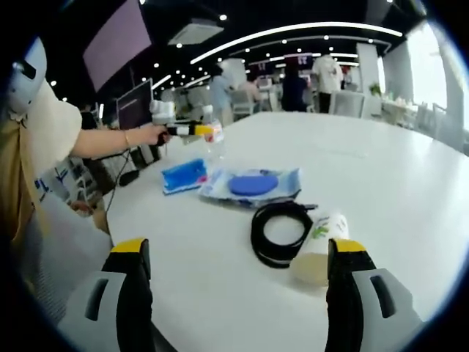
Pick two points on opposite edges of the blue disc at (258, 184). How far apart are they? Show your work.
True span ~ 10.3 cm
Opposite edges: (229, 186), (277, 184)
Apparent span = sqrt((277 - 229)**2 + (186 - 184)**2) = 48 px
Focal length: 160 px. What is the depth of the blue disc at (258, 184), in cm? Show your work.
Distance = focal length * true span / apparent span = 160 * 10.3 / 48 = 34.3 cm
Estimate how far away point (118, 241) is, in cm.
24.5
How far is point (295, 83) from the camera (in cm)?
201.0
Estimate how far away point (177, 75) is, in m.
4.37
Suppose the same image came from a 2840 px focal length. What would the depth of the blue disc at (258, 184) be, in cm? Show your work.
Distance = focal length * true span / apparent span = 2840 * 10.3 / 48 = 609.4 cm
